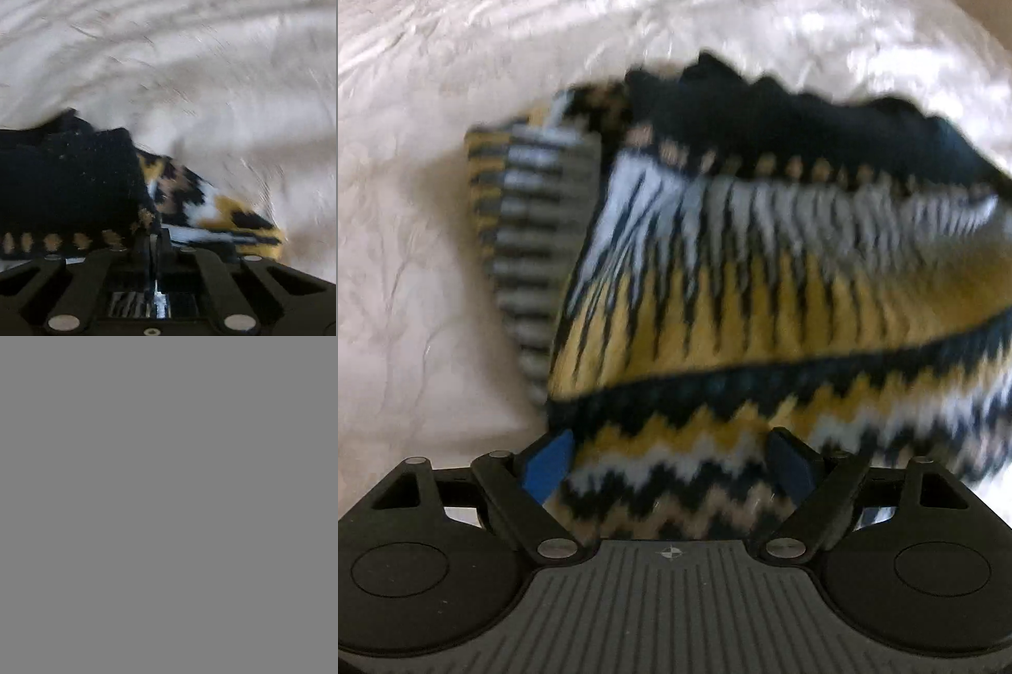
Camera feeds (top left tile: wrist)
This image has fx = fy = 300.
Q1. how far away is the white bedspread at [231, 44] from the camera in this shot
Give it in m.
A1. Looks like 0.258 meters.

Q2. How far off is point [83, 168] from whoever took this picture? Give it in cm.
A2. The depth is 18.0 centimeters.

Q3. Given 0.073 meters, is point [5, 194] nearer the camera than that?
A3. No

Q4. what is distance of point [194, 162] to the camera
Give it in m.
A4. That's 0.195 meters.

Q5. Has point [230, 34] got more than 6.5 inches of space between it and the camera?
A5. Yes

